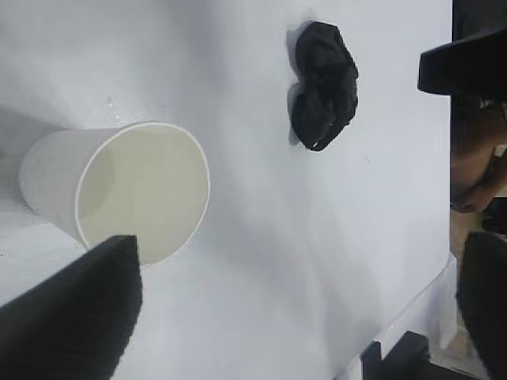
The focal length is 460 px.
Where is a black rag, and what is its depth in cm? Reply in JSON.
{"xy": [325, 104], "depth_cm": 41.7}
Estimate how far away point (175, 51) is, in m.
0.320
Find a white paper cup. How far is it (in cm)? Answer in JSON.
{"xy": [136, 179], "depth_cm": 27.5}
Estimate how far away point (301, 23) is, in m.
0.428
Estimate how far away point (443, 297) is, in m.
0.835
